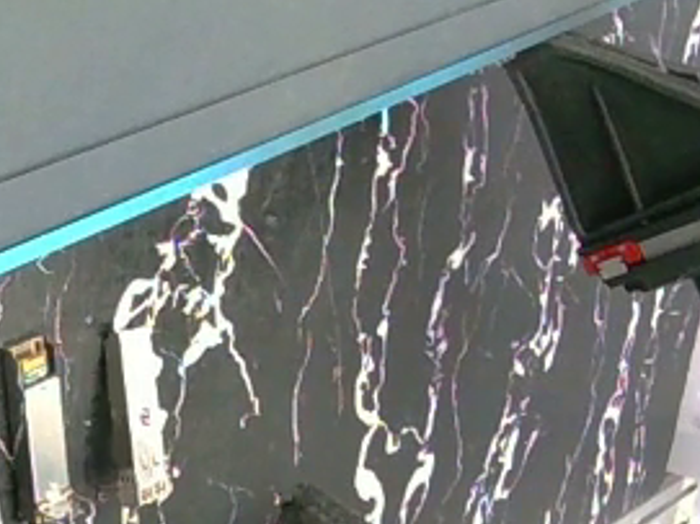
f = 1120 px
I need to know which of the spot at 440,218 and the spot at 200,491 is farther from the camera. the spot at 440,218
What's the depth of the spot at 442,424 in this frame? 534 millimetres
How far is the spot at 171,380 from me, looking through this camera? 364 millimetres
